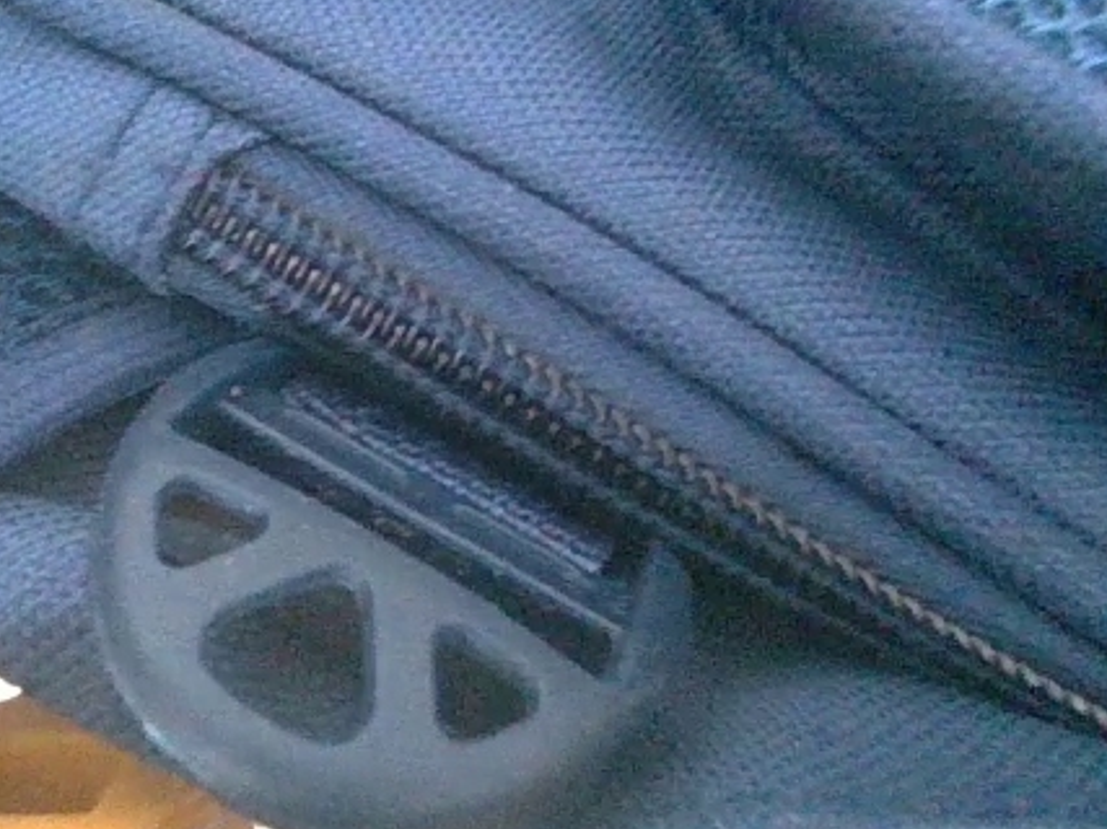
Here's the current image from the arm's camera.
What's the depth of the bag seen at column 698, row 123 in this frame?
77 mm

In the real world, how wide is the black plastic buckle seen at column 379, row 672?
34 mm

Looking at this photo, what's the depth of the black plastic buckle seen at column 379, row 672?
60 mm

